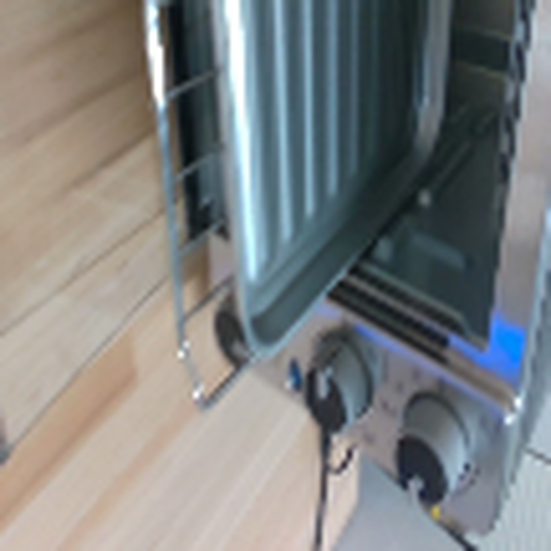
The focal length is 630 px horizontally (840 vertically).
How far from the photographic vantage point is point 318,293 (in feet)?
1.073

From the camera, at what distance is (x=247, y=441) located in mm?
539

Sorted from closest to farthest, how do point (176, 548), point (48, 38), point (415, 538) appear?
point (48, 38), point (176, 548), point (415, 538)

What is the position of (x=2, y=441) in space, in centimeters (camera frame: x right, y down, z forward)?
(-11.8, 5.3, 27.7)

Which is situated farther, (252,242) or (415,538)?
(415,538)

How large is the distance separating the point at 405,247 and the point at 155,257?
15.2cm

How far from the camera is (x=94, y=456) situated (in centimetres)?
38.8

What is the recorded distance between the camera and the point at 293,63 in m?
0.297

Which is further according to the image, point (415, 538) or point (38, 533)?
point (415, 538)

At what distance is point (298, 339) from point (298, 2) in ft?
0.503

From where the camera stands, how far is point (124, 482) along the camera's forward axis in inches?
16.46

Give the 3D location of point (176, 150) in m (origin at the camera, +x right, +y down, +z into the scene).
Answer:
(-0.059, -0.056, 0.376)

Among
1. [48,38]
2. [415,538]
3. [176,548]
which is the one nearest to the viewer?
[48,38]

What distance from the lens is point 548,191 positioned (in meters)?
0.272

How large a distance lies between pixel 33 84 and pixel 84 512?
20.0 cm

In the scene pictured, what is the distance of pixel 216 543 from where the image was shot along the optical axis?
0.535m

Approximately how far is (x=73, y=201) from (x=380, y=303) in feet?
0.549

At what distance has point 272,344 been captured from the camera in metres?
0.301

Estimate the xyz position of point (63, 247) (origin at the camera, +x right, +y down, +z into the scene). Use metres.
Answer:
(-0.110, -0.011, 0.331)

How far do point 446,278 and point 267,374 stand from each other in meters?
0.124

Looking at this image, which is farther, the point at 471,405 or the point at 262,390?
the point at 262,390

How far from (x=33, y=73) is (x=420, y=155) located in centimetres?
24.1

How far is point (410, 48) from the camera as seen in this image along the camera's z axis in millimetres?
395
